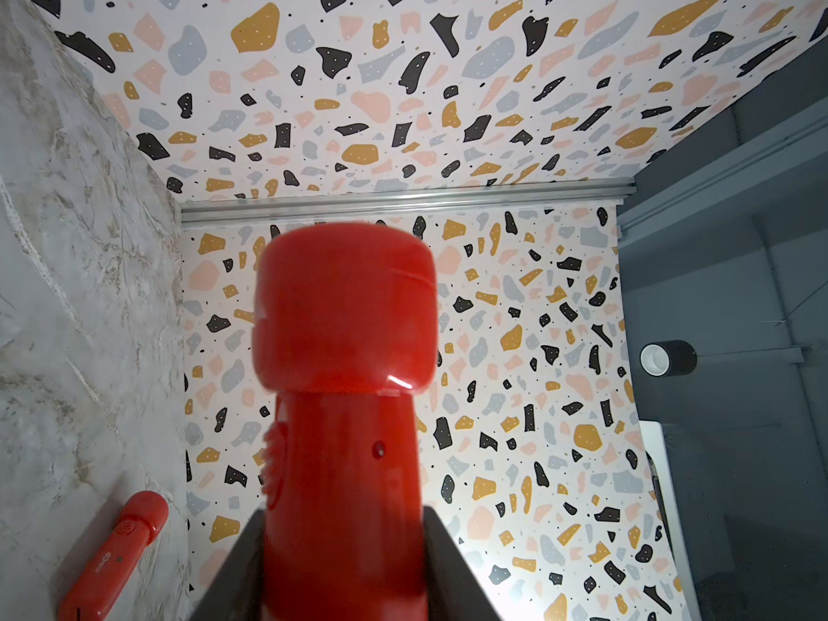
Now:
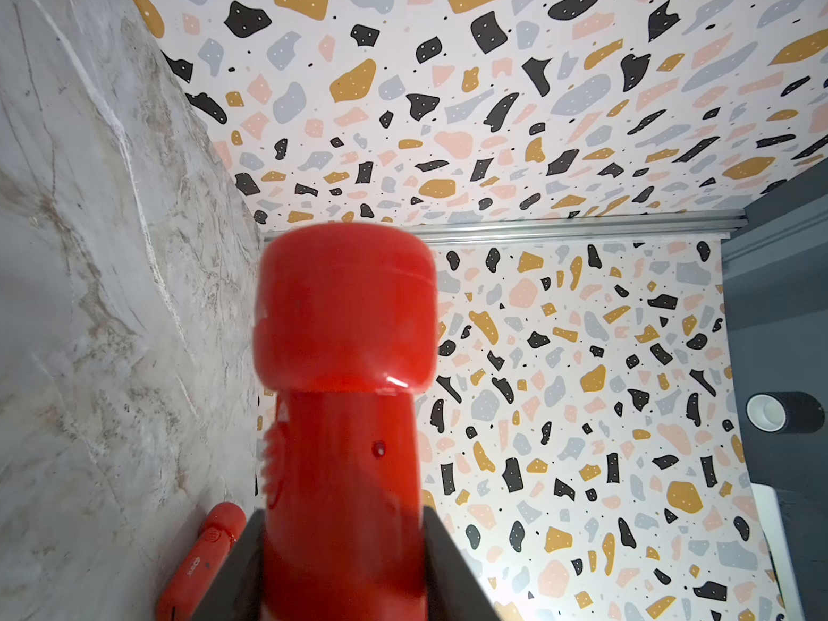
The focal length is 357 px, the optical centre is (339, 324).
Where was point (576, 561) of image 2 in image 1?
[500, 505]
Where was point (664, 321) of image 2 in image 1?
[571, 281]
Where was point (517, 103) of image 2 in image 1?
[429, 64]
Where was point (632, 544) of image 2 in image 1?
[546, 483]
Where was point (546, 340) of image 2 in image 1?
[470, 304]
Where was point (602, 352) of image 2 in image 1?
[519, 313]
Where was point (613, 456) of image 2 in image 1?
[529, 407]
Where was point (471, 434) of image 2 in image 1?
hidden
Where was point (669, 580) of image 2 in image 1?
[575, 511]
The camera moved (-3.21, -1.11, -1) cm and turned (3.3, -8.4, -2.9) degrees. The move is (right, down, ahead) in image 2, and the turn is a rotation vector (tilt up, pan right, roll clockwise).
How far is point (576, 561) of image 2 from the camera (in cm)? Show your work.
Match in image 1: (500, 505)
Lens distortion: small, but non-square pixels can throw off triangulation
Estimated depth ~ 64.9 cm
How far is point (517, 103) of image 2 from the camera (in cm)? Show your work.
Match in image 1: (429, 64)
Lens distortion: small, but non-square pixels can throw off triangulation
Estimated depth ~ 45.5 cm
